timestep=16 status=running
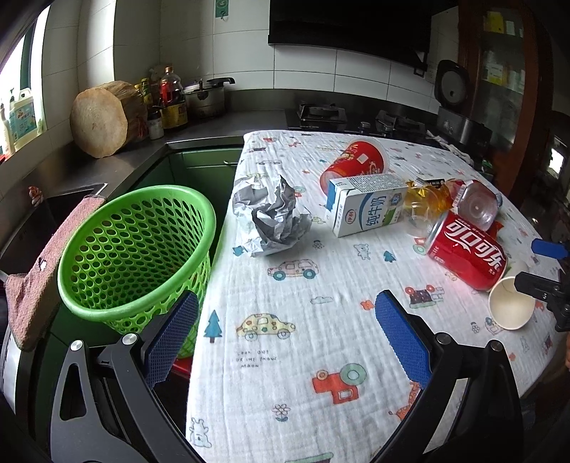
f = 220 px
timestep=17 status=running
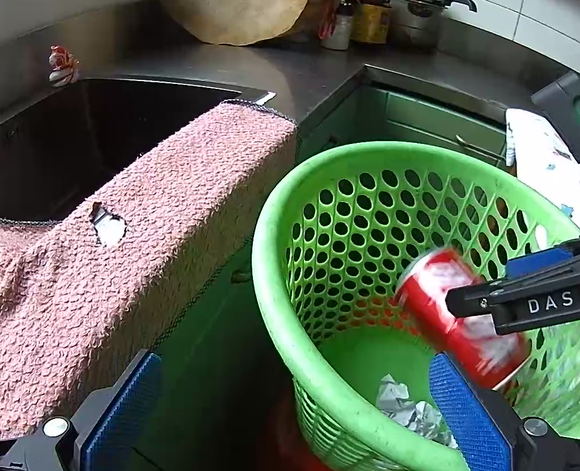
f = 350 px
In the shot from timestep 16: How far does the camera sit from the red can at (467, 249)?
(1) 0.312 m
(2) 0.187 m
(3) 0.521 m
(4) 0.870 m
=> 2
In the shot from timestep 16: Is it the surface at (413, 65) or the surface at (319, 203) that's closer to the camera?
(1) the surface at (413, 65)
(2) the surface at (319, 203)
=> 2
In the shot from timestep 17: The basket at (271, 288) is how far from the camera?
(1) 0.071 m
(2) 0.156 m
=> 2
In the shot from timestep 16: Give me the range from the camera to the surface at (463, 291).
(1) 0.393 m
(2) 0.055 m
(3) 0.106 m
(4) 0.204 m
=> 4
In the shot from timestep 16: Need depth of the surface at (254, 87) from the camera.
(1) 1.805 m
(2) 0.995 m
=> 2
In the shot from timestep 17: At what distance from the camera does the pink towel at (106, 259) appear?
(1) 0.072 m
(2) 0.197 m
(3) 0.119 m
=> 2
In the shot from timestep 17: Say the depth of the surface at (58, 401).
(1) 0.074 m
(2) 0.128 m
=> 2
